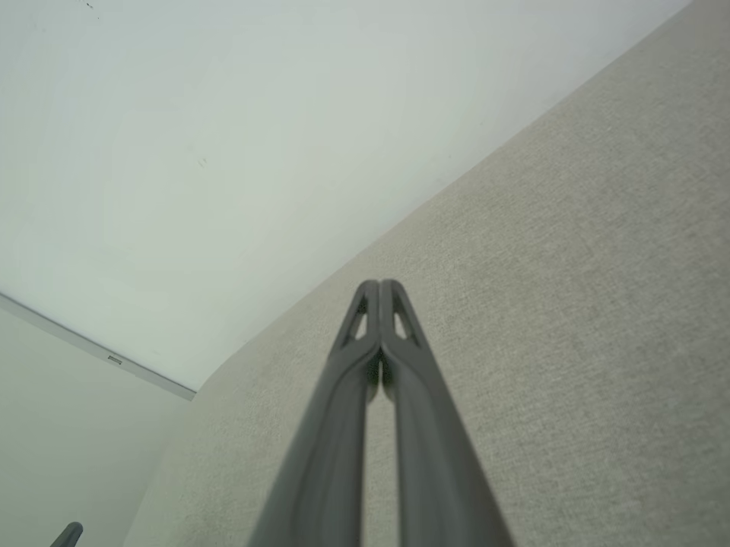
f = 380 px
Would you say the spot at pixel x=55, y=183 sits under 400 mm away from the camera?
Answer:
nope
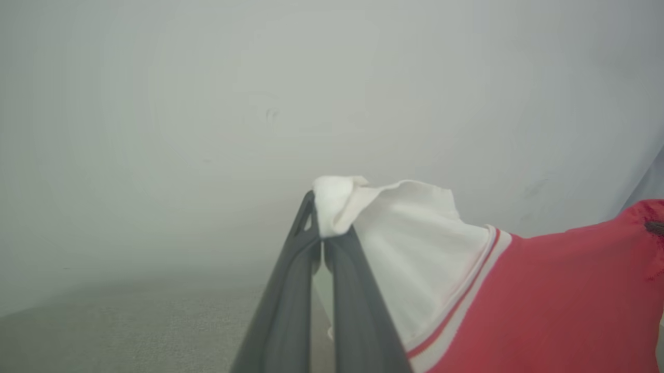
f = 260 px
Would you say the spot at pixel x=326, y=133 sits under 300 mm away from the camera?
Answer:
nope
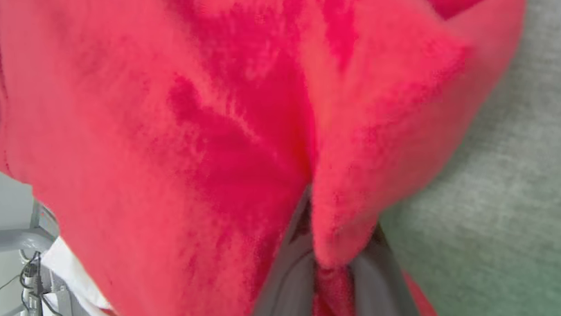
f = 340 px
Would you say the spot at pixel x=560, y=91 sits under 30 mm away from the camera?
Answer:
nope
